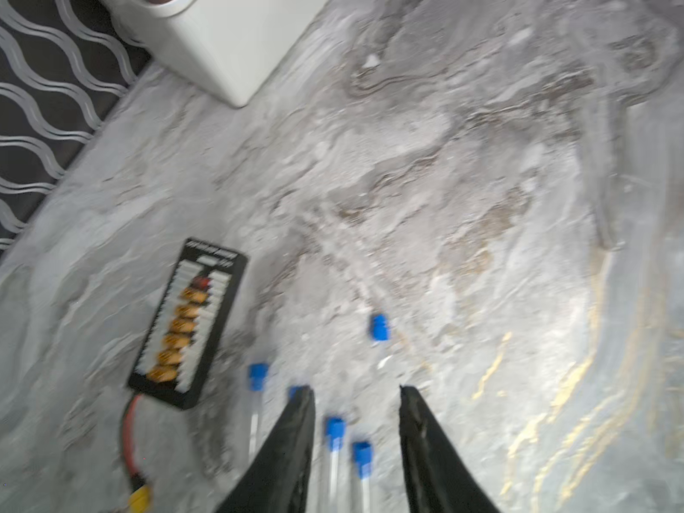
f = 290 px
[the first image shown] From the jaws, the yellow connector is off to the left as seen in the photo.
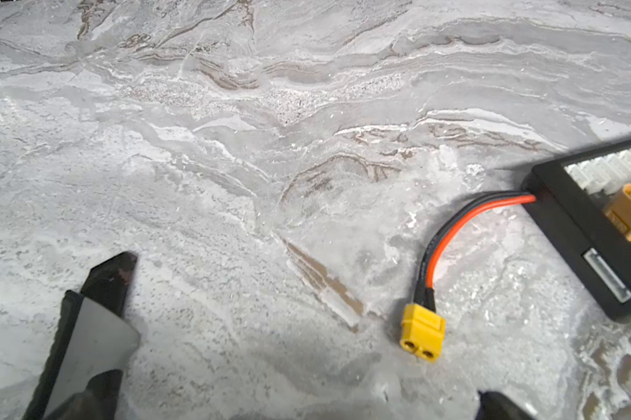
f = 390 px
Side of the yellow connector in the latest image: right.
